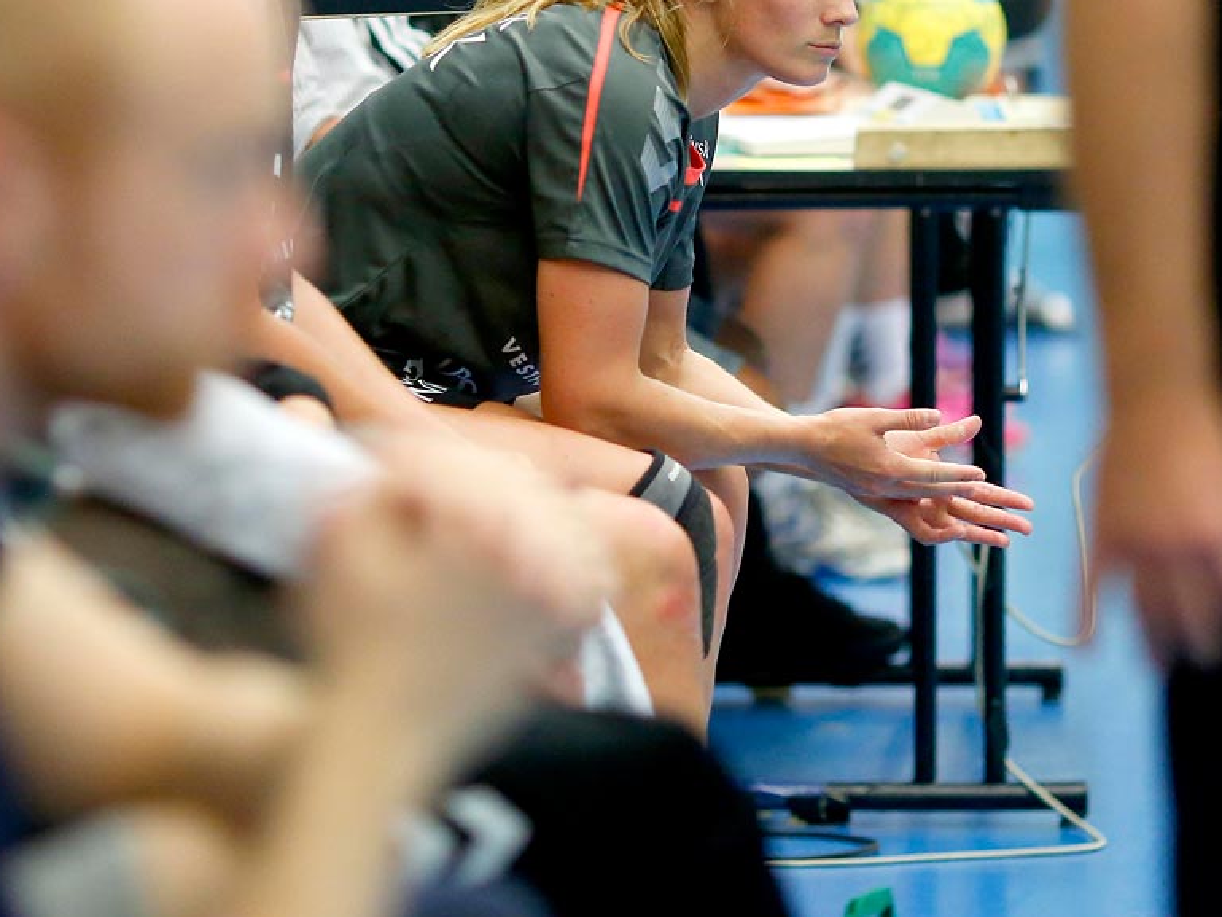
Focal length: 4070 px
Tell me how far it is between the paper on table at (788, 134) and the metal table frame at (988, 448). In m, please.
0.44 meters
